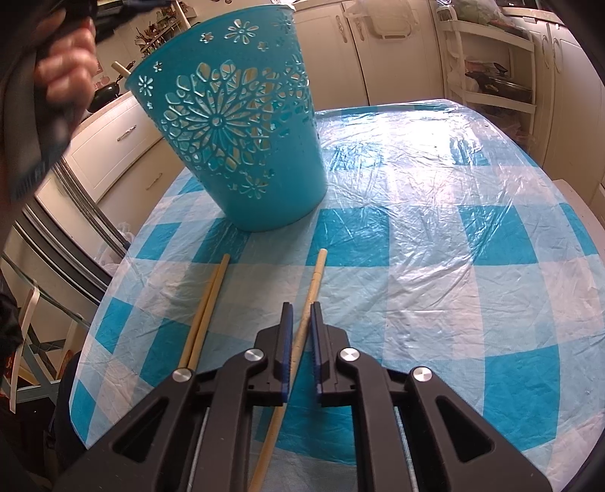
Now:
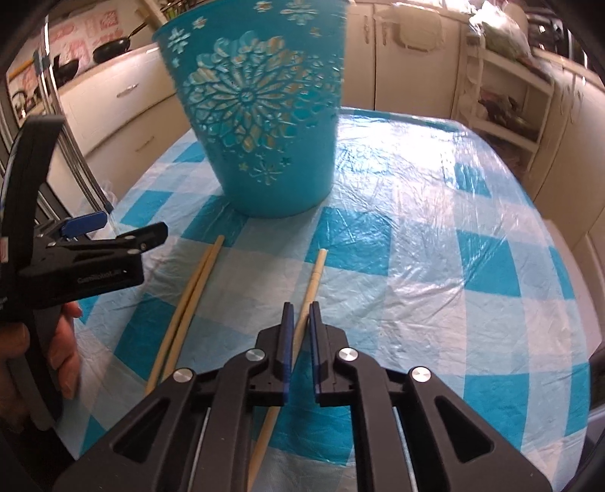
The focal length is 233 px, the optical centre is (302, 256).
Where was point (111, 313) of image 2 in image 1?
[135, 340]
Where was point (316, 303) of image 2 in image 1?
[317, 303]
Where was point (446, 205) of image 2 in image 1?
[444, 183]
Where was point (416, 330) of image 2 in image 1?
[424, 317]
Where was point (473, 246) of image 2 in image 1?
[477, 219]
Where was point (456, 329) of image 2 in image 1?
[469, 309]
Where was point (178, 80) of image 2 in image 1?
[156, 120]
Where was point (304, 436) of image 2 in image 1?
[317, 437]
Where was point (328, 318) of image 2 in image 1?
[331, 317]
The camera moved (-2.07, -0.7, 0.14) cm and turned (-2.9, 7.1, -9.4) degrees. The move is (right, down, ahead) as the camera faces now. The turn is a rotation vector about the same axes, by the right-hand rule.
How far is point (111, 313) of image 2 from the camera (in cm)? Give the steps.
Same point in image 1: (135, 340)
Lens distortion: too large to triangulate
Depth: about 14.6 cm
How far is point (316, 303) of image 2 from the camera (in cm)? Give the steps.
Same point in image 1: (317, 303)
Lens distortion: small
Without the rotation = (317, 303) rotated by (2.9, -7.1, 9.4) degrees = (281, 290)
Disparity in x = 281 - 316 = -35 px
Pixels from centre = 281 - 302 = -21 px
Depth = (focal length * move right - pixels from centre * move ahead) / disparity = (233 * (-2.07) - (-21) * 0.14) / (-35) = (-482.31 - (-2.94)) / (-35) = -479.37 / (-35) = 13.7 cm
